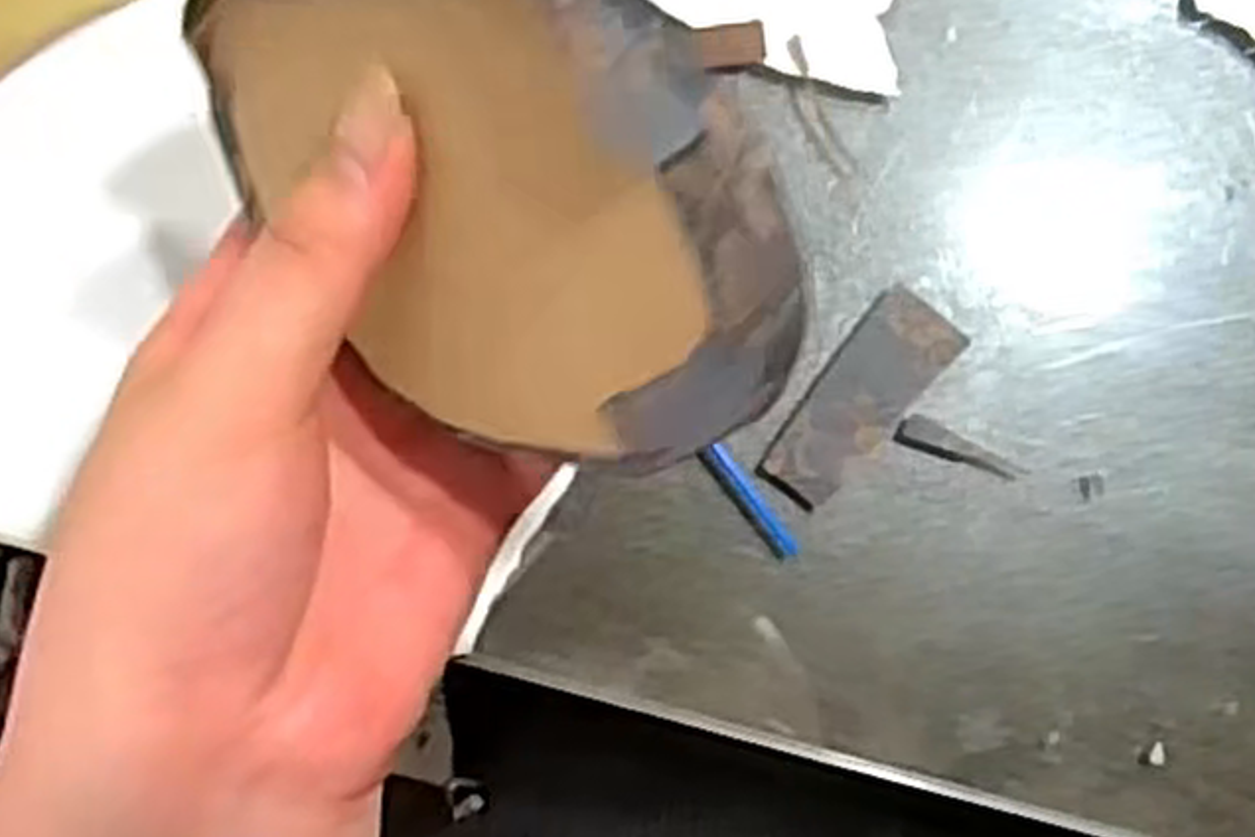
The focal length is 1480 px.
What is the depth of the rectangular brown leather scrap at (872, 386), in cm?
37.8
